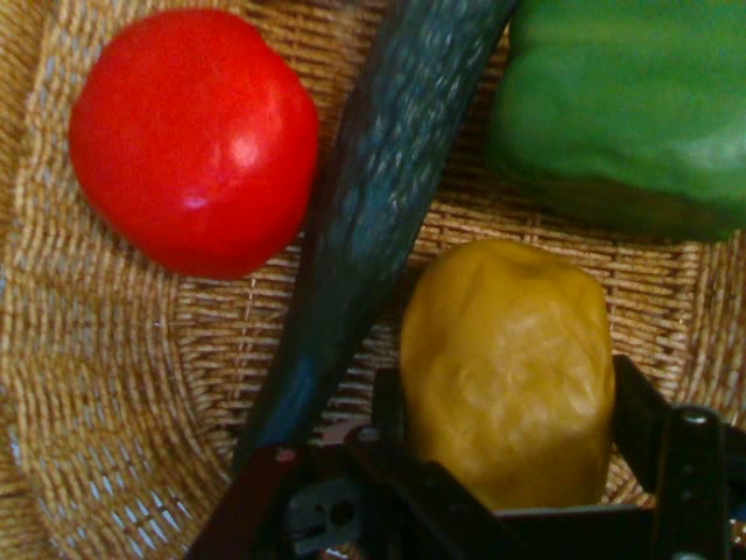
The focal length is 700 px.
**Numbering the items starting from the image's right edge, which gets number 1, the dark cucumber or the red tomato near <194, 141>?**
the dark cucumber

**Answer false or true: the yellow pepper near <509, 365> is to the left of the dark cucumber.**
false

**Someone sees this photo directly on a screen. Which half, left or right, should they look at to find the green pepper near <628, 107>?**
right

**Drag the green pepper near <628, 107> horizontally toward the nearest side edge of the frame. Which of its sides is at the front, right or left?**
right

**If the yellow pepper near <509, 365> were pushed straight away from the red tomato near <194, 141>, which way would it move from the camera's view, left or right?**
right

